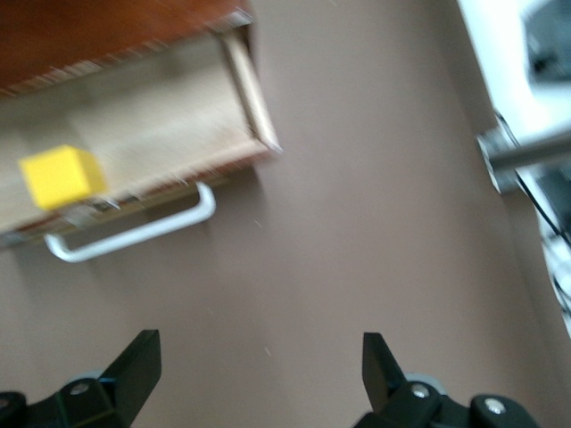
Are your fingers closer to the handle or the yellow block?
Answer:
The handle
